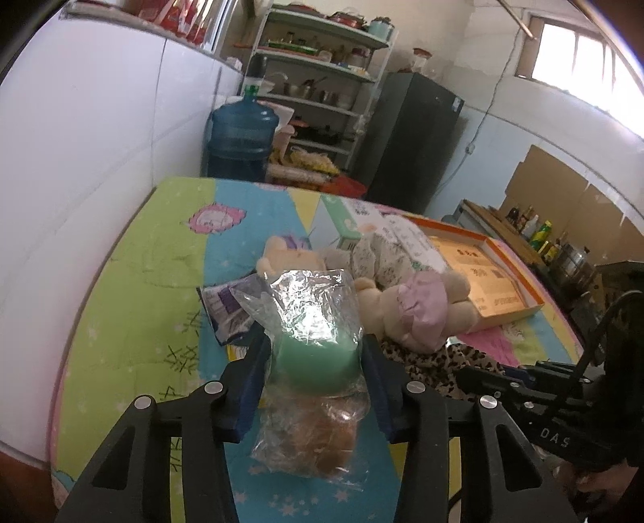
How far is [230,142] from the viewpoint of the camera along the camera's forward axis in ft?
2.610

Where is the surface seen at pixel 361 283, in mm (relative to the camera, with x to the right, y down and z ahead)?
(36, 6, 202)

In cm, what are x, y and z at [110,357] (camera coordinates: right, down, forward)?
(-16.4, 6.6, 13.8)

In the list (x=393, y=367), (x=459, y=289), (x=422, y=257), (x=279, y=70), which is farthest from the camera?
(x=279, y=70)

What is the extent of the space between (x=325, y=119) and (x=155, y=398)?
2.352 metres

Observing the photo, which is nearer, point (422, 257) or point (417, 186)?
point (422, 257)

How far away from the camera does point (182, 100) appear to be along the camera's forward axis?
38.4cm

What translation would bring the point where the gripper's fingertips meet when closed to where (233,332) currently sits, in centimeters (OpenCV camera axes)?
(-6.5, 0.9, 5.1)

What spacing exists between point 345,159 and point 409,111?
0.713 meters

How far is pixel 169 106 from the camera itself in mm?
328

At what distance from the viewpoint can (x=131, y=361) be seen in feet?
0.475

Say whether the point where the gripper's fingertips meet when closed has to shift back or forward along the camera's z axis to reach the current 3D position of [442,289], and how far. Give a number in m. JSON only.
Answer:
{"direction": "forward", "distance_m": 0.029}

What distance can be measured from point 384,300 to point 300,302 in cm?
9.1

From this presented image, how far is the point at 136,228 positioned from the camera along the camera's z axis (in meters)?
0.253

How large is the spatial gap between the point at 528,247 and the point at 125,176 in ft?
5.755

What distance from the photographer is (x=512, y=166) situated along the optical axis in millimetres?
1316

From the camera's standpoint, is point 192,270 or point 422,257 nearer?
point 192,270

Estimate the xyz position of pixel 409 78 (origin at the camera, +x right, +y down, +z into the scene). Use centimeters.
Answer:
(71.5, -153.9, 138.4)

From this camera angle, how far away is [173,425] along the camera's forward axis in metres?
0.061

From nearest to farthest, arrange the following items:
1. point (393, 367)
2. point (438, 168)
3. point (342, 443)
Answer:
point (393, 367) < point (342, 443) < point (438, 168)

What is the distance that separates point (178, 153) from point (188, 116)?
10.8 cm

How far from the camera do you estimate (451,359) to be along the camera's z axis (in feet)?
0.543

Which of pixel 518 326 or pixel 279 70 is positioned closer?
pixel 518 326

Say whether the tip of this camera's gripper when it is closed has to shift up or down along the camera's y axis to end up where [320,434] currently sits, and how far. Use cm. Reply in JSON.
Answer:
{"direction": "down", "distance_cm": 5.1}

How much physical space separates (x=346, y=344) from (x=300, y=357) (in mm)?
22

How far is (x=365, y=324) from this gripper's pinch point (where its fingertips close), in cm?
6.9

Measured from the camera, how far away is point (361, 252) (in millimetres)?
219
